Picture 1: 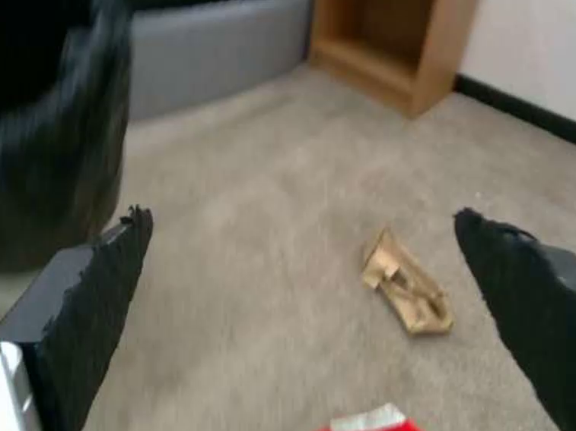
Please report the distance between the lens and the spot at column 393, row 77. 1.102 m
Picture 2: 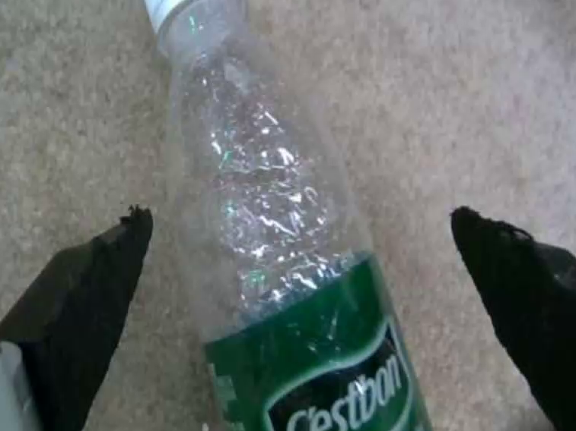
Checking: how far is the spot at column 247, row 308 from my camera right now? 0.098 m
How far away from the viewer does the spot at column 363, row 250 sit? 0.106 m
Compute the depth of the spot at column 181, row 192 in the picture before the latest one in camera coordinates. 0.689 m
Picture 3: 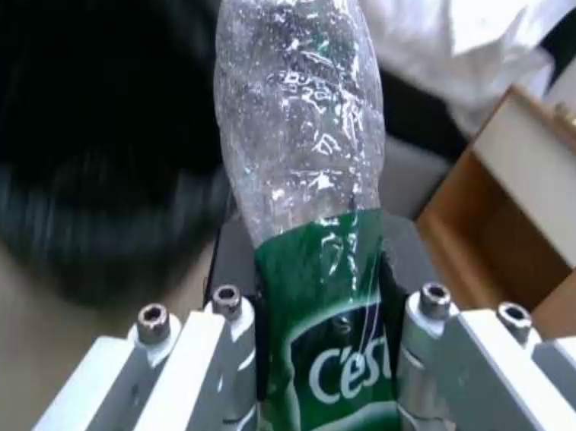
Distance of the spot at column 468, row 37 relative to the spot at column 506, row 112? 0.279 m
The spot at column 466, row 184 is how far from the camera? 1.172 m
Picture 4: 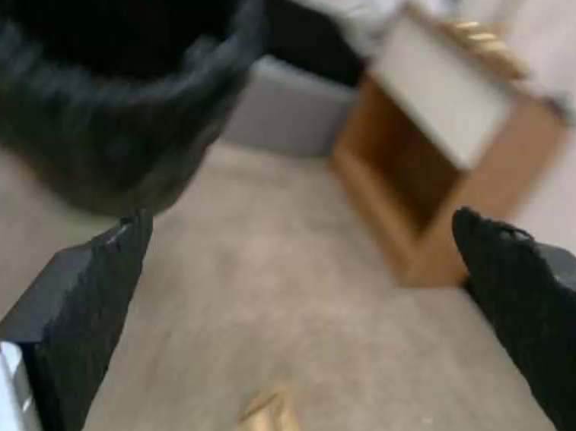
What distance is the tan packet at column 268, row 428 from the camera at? 0.477 m
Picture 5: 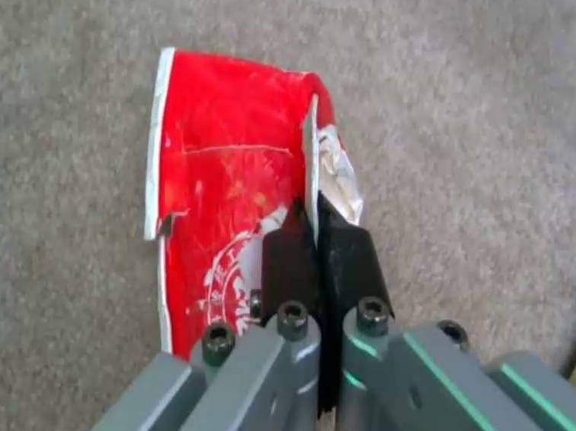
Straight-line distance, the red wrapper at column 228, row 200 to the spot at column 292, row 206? 0.024 m
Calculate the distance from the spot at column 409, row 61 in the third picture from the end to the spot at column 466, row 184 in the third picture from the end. 0.426 m
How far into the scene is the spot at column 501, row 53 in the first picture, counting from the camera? 1.199 m
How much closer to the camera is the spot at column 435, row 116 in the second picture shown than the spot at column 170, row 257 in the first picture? 0.386 m
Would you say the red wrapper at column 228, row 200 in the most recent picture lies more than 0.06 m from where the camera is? yes
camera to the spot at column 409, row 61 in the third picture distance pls 0.908 m
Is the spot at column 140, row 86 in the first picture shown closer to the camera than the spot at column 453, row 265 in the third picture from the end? yes
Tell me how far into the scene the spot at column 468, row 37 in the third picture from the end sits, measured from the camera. 0.849 m
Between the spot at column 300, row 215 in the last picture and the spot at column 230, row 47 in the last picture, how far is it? 0.086 m
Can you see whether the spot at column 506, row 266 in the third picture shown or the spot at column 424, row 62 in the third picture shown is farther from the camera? the spot at column 506, row 266 in the third picture shown
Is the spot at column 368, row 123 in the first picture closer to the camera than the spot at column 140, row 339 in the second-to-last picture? no
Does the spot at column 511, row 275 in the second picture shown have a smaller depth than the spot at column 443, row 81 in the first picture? yes
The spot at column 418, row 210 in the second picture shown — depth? 0.185 m
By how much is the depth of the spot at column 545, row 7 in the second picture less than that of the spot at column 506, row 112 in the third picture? 0.793 m
